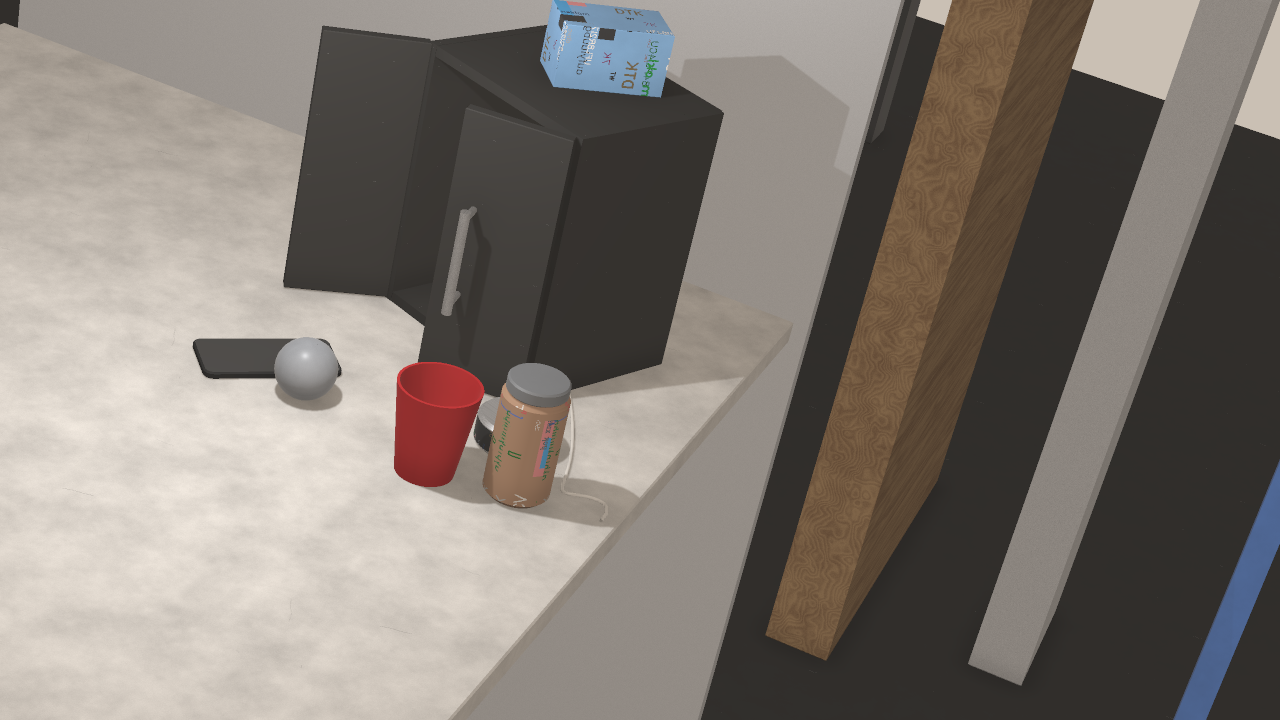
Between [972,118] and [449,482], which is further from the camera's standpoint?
[972,118]

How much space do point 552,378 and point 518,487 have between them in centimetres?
11.6

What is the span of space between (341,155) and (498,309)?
0.871 ft

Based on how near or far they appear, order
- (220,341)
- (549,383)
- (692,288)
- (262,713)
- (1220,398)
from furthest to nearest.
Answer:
(1220,398) → (692,288) → (220,341) → (549,383) → (262,713)

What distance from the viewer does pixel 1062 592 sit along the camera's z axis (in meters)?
4.184

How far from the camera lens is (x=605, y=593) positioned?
3129 mm

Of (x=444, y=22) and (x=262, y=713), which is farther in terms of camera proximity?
(x=444, y=22)

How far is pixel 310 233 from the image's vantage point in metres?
2.573

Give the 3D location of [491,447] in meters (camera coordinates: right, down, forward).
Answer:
(-0.150, 0.088, 2.297)

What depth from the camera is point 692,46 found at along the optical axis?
2.766 m

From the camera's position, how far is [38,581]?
6.694 feet

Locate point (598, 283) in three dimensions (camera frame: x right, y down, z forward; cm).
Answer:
(-4.5, -8.3, 248.0)

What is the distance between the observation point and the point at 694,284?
9.485 ft

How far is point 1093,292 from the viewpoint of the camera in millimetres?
5371

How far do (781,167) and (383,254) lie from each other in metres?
0.513

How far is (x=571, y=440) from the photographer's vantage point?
2441 millimetres

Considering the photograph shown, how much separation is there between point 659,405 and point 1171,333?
2.970 metres
